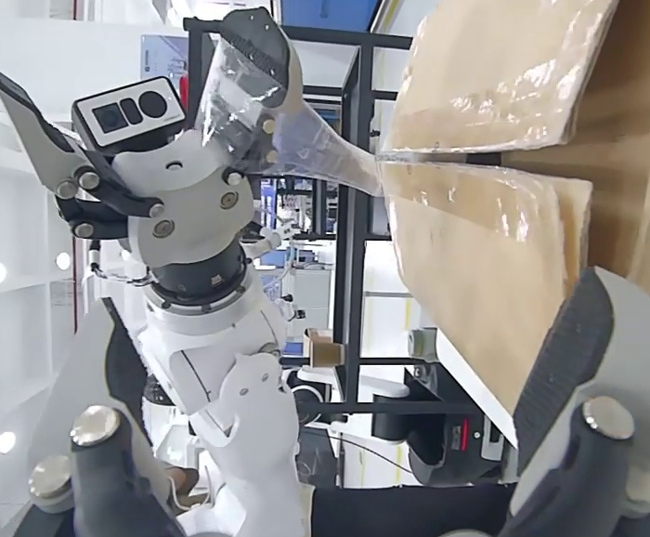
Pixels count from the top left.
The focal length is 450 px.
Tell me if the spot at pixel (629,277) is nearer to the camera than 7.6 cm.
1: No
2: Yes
1

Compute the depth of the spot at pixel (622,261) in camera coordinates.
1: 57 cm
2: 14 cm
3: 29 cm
2

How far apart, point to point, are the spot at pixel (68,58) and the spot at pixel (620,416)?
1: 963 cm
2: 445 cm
2

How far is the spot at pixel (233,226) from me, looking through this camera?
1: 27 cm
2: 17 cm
1

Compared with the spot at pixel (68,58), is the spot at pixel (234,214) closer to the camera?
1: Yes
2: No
1

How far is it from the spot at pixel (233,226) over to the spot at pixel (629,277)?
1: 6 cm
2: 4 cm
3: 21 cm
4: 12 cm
3

